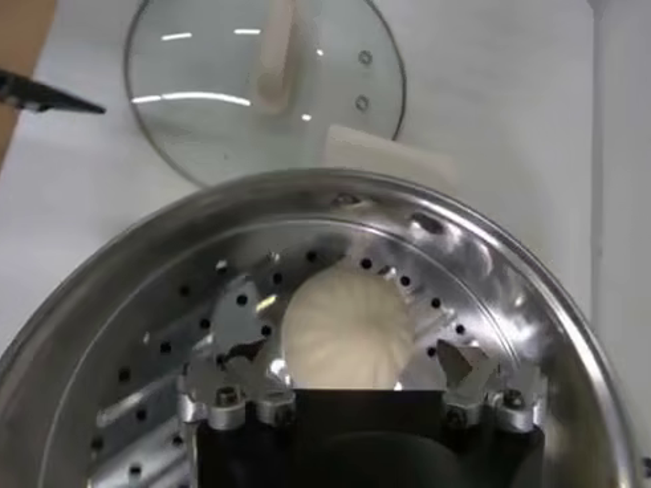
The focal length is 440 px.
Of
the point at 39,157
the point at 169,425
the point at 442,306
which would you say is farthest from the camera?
the point at 39,157

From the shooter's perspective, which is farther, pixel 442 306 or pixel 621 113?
pixel 621 113

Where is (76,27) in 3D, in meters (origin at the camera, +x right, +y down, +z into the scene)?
(-0.241, -0.209, 0.422)

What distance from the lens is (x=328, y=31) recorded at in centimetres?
46.3

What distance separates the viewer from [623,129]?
1.540 ft

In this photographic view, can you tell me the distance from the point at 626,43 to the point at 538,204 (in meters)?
0.218

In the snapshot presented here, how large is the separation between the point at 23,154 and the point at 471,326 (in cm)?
40.4

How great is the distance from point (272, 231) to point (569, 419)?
7.37 inches

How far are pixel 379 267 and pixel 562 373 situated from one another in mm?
114

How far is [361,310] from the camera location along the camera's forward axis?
230mm

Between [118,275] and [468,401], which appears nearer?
[468,401]

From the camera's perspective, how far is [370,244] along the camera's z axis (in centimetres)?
26.9

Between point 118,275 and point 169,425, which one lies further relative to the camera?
point 169,425

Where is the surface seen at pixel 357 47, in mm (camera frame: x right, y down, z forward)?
(34, -211, 464)

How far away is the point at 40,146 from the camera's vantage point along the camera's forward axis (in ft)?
1.297

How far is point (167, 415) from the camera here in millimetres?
235

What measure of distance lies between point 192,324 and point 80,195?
222 mm

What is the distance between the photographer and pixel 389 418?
0.146m

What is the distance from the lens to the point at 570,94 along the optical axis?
509mm

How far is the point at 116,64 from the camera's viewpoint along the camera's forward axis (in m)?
0.421

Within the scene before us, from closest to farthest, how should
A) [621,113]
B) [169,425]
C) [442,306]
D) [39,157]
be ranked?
[169,425], [442,306], [39,157], [621,113]

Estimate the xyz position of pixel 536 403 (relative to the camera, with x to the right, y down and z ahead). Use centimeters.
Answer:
(7.2, 5.4, 14.5)

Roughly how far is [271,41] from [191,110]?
0.106 m
